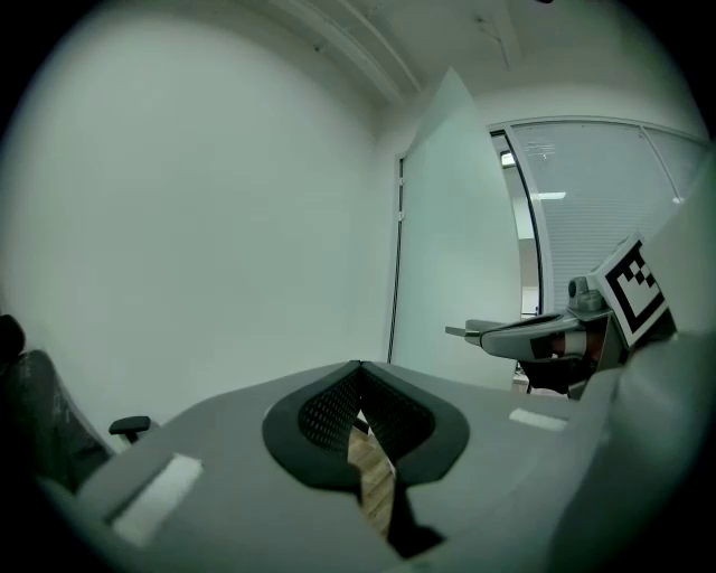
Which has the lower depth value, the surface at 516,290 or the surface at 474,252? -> the surface at 516,290
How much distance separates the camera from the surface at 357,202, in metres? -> 1.171m
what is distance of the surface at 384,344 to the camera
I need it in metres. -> 1.123m
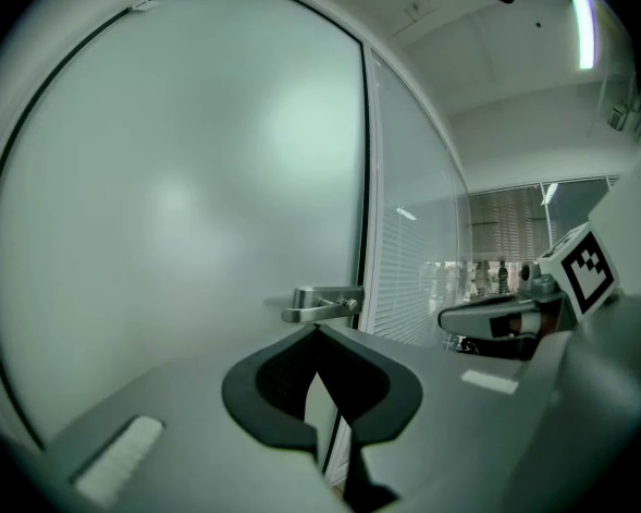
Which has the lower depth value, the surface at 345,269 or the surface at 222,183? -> the surface at 222,183
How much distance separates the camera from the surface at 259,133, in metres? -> 0.257m
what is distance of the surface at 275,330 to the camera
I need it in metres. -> 0.282m
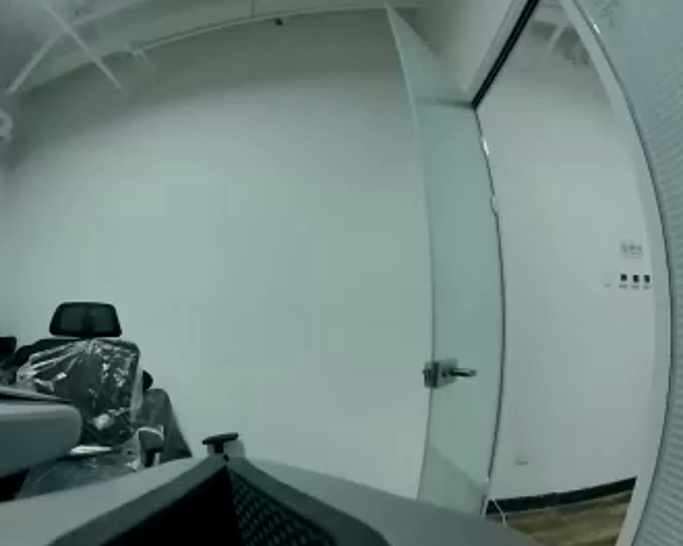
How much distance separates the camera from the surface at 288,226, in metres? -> 1.718m
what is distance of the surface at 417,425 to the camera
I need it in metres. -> 1.616m
